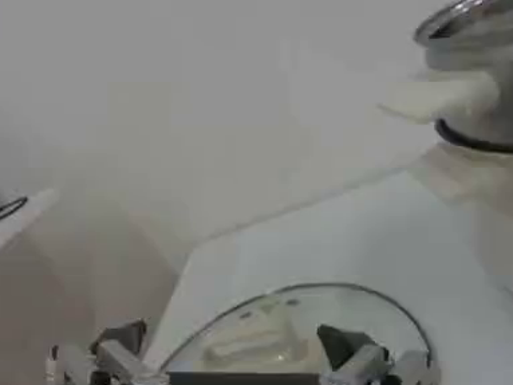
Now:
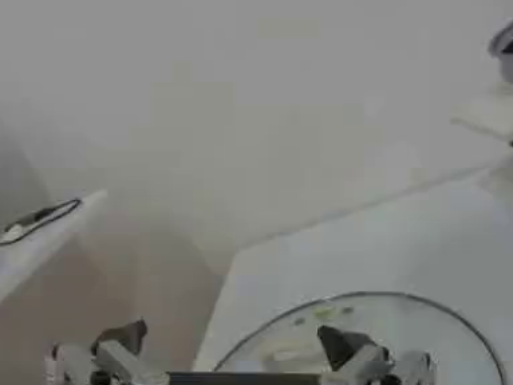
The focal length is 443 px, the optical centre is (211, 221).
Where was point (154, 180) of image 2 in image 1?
[108, 178]
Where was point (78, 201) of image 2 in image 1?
[25, 200]
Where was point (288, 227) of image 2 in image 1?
[243, 222]
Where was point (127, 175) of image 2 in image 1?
[80, 173]
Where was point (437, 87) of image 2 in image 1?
[382, 80]
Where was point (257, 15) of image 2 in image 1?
[204, 8]
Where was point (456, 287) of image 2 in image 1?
[397, 275]
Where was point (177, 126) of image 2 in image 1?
[128, 122]
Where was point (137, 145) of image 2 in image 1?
[88, 142]
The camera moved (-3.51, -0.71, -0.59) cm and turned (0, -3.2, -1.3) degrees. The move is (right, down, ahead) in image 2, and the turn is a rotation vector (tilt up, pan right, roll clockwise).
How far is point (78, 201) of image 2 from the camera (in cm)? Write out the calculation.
Same point in image 1: (25, 200)
Lens distortion: small
With the camera's turn undone = (25, 200) rotated by (0, 3.2, 1.3) degrees = (54, 197)
Parallax in x = 54 − 78 = -24 px
Pixels from centre = 54 − 211 = -157 px
Depth = (focal length × move right − pixels from centre × move ahead) / parallax = (443 × (-3.51) − (-157) × (-0.59)) / (-24) = (-1554.93 − 92.63) / (-24) = -1647.56 / (-24) = 68.6 cm
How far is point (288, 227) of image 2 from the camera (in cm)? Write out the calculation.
Same point in image 1: (243, 222)
Lens distortion: small
With the camera's turn undone = (243, 222) rotated by (0, 3.2, 1.3) degrees = (268, 223)
Parallax in x = 268 − 288 = -20 px
Pixels from centre = 268 − 211 = 57 px
Depth = (focal length × move right − pixels from centre × move ahead) / parallax = (443 × (-3.51) − 57 × (-0.59)) / (-20) = (-1554.93 − (-33.63)) / (-20) = -1521.3 / (-20) = 76.1 cm
